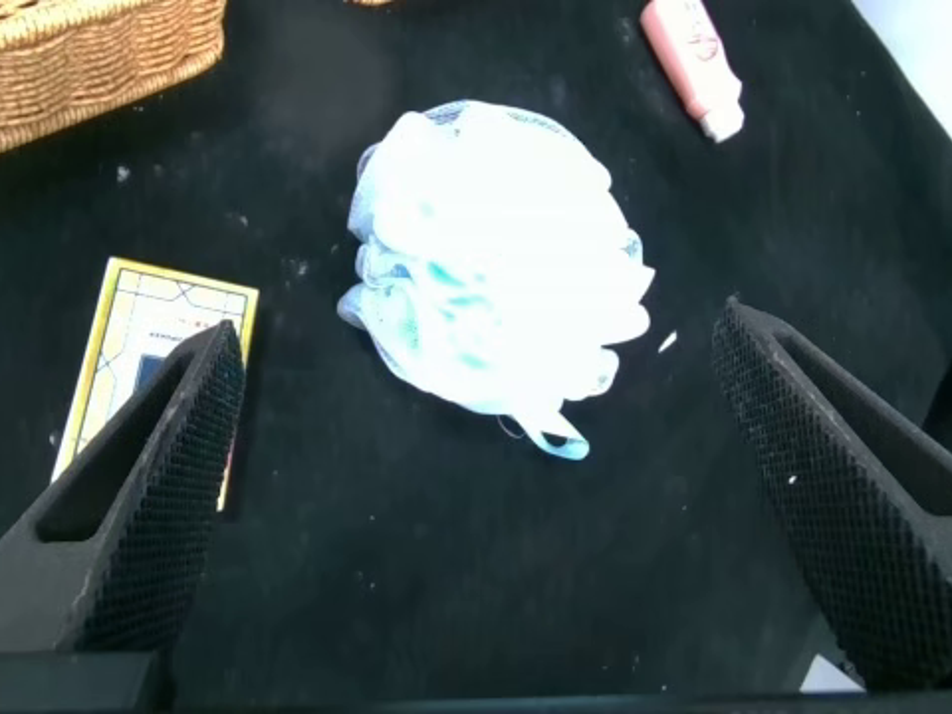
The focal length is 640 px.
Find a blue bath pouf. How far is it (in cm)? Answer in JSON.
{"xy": [496, 258], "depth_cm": 25.5}
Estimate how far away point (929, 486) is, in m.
0.08
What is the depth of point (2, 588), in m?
0.07
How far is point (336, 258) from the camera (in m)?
0.33
